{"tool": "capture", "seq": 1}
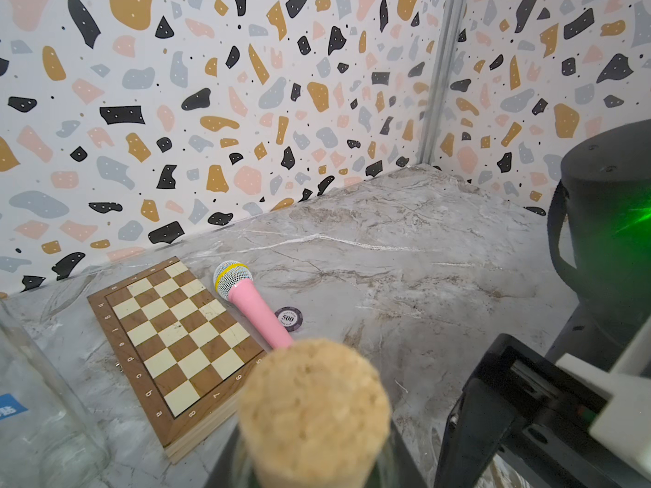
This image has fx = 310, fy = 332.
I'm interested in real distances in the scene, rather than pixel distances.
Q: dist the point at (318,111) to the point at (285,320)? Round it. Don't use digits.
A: Sixteen inches.
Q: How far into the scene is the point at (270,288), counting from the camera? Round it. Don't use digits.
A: Eighteen inches.
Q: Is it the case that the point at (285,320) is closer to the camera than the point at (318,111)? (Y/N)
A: Y.
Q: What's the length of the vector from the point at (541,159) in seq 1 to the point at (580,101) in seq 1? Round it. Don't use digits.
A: Four inches.
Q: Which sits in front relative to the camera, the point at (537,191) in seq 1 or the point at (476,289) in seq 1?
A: The point at (476,289) in seq 1.
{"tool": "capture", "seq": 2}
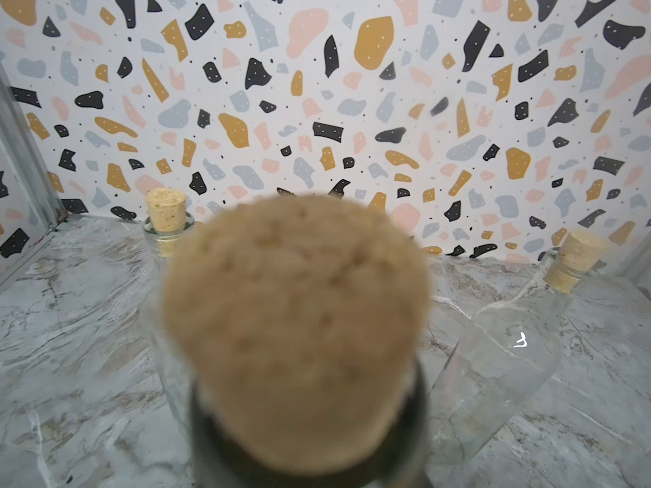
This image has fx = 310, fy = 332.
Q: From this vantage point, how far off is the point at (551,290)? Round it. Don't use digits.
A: Eight inches.
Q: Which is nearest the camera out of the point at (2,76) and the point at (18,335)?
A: The point at (18,335).
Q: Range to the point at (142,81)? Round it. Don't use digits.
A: Nineteen inches.
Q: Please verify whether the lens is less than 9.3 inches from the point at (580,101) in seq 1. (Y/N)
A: N.
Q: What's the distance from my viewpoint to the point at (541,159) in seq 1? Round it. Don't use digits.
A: Twenty-five inches.
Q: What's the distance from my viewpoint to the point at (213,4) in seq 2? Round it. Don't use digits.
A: Seventeen inches.
